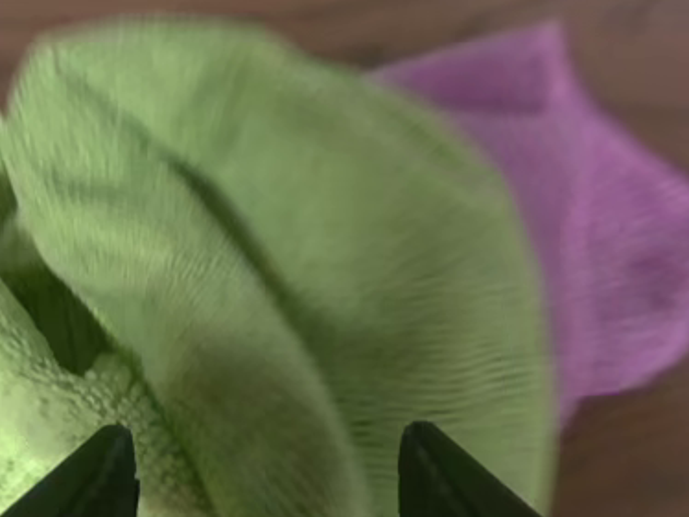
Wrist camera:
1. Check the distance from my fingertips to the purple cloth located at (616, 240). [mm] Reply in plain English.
Something like 159 mm.
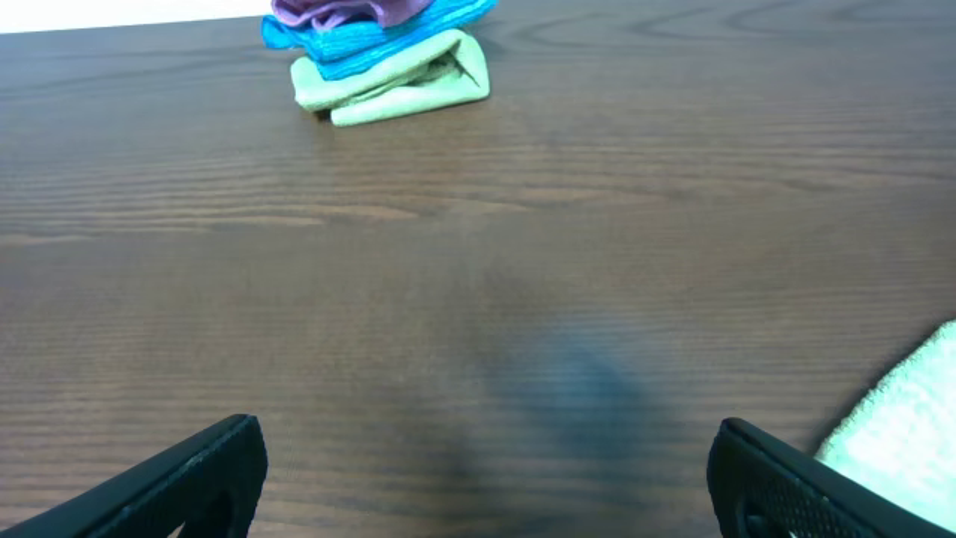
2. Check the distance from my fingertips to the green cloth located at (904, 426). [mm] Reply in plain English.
Something like 218 mm.
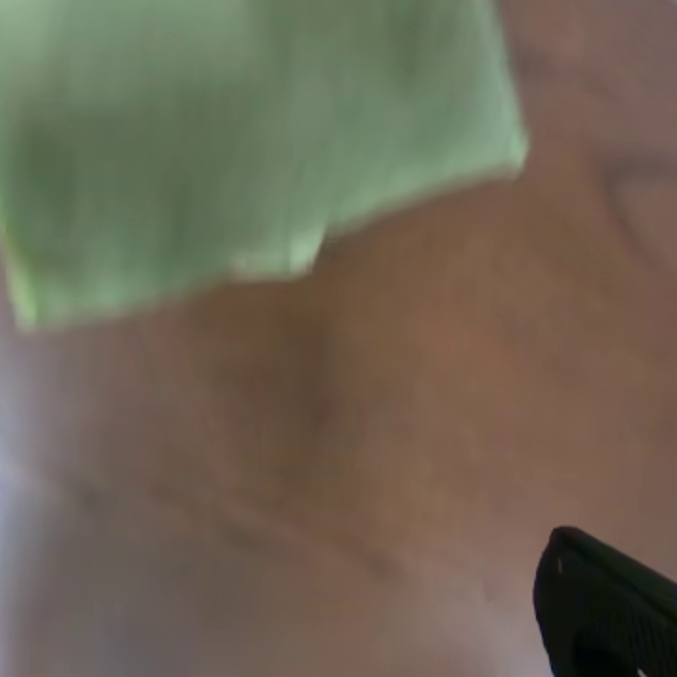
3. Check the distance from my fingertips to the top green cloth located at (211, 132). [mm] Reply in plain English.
Something like 112 mm.
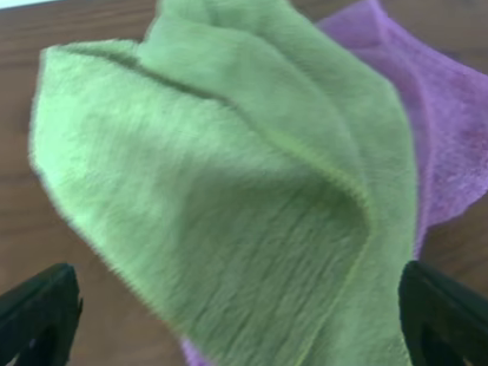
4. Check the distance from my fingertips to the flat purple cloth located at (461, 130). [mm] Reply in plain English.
Something like 162 mm.
